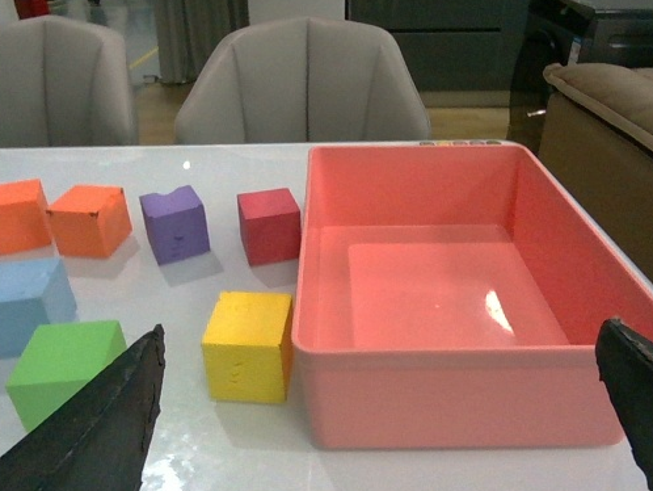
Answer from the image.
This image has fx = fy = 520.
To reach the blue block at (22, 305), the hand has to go left.
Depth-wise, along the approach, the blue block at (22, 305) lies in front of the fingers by 0.26 m.
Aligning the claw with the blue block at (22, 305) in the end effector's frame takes 0.25 m to the left and 0.21 m down.
